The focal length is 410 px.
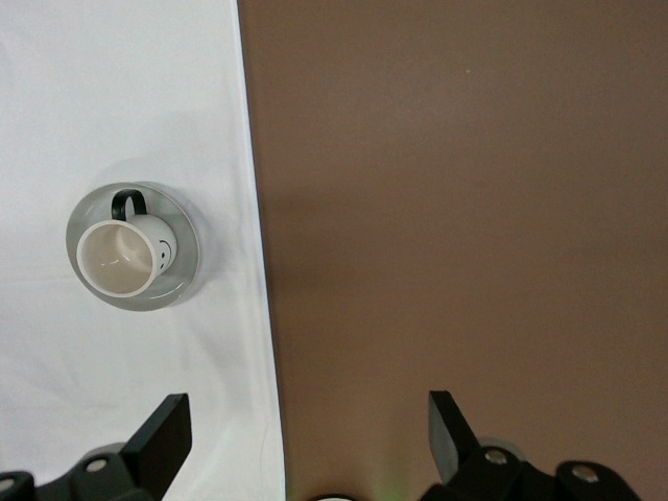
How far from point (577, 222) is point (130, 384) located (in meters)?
0.705

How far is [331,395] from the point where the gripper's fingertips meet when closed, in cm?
49.1

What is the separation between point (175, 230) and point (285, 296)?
17.9cm

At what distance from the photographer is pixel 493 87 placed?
51.1 cm

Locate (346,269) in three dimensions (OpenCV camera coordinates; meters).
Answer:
(0.013, 0.025, 0.576)

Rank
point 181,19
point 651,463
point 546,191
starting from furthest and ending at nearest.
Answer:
point 651,463 → point 546,191 → point 181,19

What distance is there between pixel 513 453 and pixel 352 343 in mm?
507

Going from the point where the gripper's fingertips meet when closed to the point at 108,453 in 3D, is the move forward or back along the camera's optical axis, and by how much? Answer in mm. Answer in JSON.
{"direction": "back", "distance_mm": 53}

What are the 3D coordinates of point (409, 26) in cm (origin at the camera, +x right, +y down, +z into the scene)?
(9.0, -27.9, 49.6)

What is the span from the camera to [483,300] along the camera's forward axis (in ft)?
1.913

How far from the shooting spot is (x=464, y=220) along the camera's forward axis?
555 mm

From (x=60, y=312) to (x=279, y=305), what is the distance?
33.2cm

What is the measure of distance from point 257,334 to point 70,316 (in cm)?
28.3

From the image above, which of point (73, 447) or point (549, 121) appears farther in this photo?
point (73, 447)

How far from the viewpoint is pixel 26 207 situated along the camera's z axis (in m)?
0.562

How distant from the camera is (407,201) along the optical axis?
55.0 cm

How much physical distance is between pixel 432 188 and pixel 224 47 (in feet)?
1.059

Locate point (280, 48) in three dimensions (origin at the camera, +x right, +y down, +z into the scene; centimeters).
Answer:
(-7.1, -25.6, 50.5)

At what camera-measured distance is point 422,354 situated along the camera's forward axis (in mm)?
606

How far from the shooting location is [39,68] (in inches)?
20.31

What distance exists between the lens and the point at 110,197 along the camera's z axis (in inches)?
21.58

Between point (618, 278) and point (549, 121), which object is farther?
point (618, 278)

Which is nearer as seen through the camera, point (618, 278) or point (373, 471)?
point (618, 278)

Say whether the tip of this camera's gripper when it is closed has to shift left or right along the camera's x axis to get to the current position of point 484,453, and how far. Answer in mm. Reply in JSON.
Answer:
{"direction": "right", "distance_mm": 50}

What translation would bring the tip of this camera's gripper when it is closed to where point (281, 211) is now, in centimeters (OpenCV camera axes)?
(-6.5, -11.6, 39.3)

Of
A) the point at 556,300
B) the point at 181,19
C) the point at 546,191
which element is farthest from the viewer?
the point at 556,300

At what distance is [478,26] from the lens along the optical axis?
49.4 centimetres
